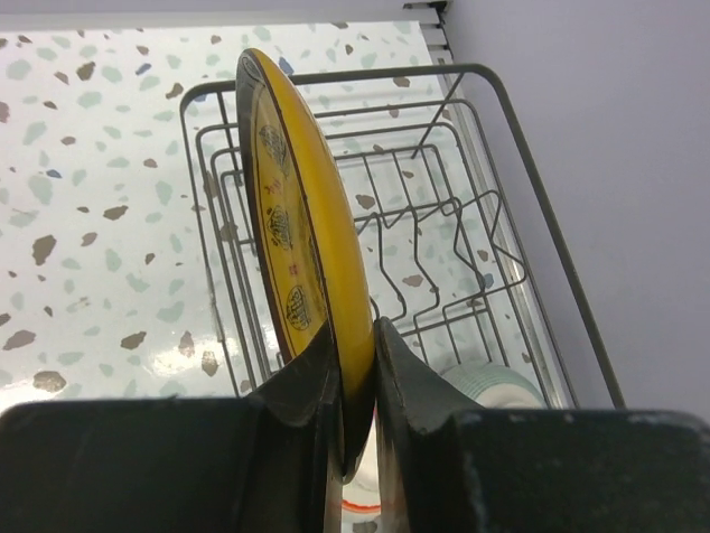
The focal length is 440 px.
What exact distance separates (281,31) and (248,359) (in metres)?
0.33

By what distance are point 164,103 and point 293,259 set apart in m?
0.28

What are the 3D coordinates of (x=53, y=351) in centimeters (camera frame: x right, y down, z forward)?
(-22.5, 6.3, 32.9)

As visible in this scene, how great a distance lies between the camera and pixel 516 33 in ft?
1.48

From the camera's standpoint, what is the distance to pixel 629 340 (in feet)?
1.27

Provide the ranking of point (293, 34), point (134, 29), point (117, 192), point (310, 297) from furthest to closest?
point (293, 34), point (134, 29), point (117, 192), point (310, 297)

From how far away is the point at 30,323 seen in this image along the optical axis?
1.082 feet

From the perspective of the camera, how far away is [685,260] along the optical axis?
13.01 inches

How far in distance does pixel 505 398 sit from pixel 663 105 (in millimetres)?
253

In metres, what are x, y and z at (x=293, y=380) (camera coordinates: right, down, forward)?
(-0.012, 0.023, 0.090)

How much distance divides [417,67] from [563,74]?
0.16 metres

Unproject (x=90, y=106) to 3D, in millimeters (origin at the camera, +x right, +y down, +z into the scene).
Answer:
(-228, -137, 382)

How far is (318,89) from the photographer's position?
17.53 inches

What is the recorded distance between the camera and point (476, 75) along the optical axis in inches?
19.86

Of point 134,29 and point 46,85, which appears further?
point 134,29

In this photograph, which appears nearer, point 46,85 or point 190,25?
point 46,85

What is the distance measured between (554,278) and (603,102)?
0.570 ft

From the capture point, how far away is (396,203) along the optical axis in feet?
1.42

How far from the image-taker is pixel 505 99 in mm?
354

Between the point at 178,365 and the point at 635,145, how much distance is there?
0.41 metres

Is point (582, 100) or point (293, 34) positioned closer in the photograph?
point (582, 100)

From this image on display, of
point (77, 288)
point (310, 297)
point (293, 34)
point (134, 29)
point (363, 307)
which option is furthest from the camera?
point (293, 34)

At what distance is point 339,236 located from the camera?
10.1cm
